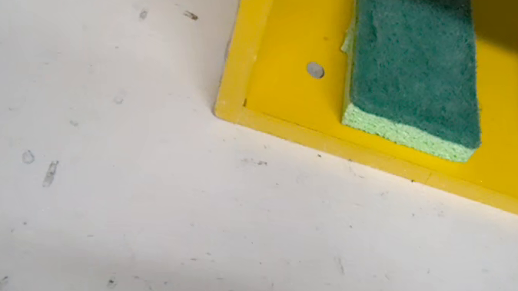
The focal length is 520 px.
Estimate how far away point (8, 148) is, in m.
0.21
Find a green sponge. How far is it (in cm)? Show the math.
Location: (413, 41)
Opposite edges: (345, 39), (475, 66)
Size in pixels = sqrt((475 - 345)^2 + (66 - 39)^2) = 133 px
Physical size: about 7.3 cm
Distance = focal length * physical size / size in pixels = 520 * 7.3 / 133 = 28.5 cm
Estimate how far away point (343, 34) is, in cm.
28.4
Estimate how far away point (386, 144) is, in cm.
25.9
